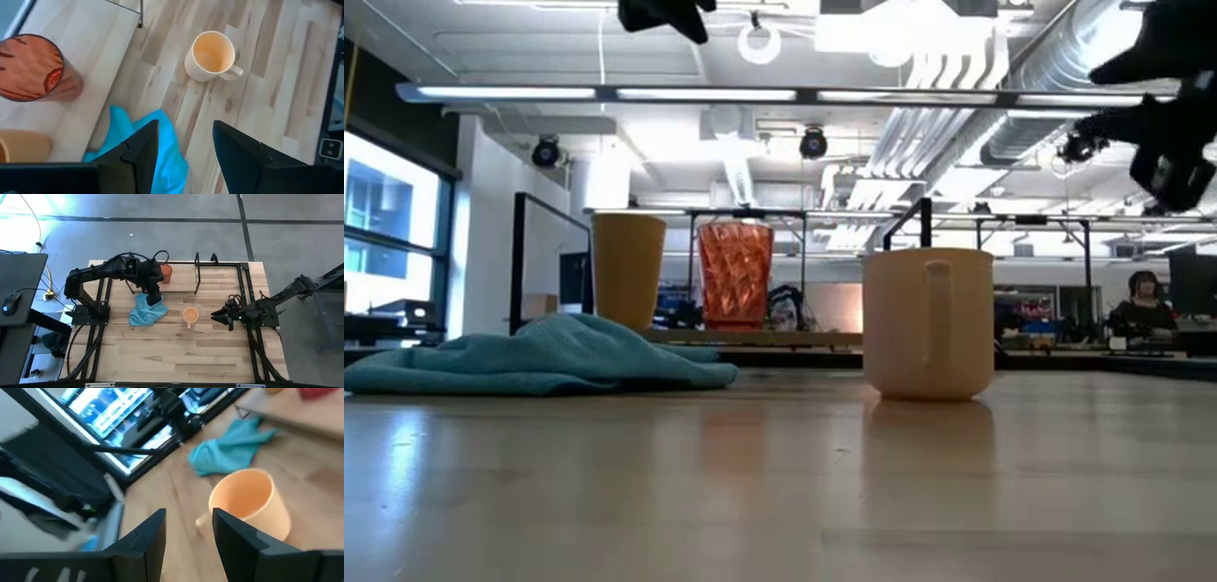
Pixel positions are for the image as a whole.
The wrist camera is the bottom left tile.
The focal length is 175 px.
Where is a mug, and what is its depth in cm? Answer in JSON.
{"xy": [250, 506], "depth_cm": 25.9}
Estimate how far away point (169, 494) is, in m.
0.511
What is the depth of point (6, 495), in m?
2.061
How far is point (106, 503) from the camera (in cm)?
80.1
